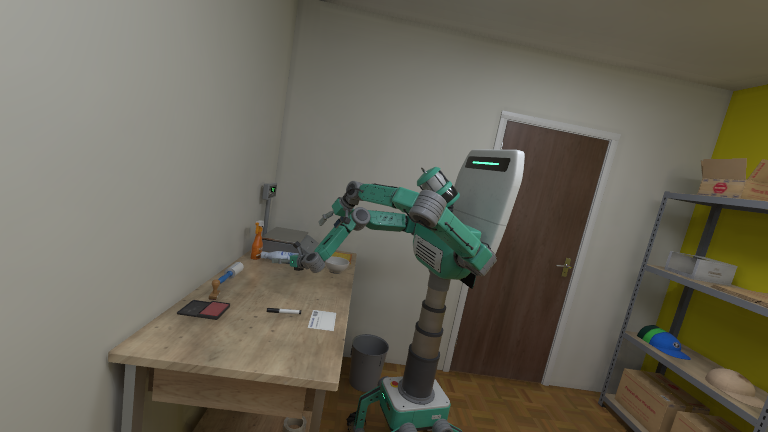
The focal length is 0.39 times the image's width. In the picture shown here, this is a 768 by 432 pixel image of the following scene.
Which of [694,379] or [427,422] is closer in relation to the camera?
[427,422]

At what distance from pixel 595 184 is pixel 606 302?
0.957m

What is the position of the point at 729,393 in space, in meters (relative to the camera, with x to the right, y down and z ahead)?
(1.895, 0.973, 1.744)

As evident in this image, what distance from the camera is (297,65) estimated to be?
7.055ft

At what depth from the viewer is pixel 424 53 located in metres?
2.174

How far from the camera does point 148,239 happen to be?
0.997 m

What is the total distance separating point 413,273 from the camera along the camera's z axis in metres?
2.423

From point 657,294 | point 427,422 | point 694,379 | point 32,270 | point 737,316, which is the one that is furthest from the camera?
point 657,294

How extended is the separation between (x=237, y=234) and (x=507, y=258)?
1.897m

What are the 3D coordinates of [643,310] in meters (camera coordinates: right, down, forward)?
(2.089, 0.761, 2.560)

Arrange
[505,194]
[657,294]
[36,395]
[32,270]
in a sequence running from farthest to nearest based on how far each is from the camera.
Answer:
[657,294] → [505,194] → [36,395] → [32,270]

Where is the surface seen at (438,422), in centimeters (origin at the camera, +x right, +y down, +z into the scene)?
(26.8, 101.5, 156.3)

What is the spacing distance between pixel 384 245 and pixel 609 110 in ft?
6.226

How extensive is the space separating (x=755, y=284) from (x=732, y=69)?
1360 mm

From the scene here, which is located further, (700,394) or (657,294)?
(657,294)

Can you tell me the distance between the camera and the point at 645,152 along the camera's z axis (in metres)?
2.354

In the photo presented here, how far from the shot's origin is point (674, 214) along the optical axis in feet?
8.011

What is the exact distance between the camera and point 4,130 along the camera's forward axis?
1.835 ft

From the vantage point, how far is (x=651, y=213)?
243.2 cm

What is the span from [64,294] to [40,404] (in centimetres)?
25.0

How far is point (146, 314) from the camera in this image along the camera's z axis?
1.053 metres

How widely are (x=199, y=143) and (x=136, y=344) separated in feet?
2.304

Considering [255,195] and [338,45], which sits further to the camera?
[338,45]
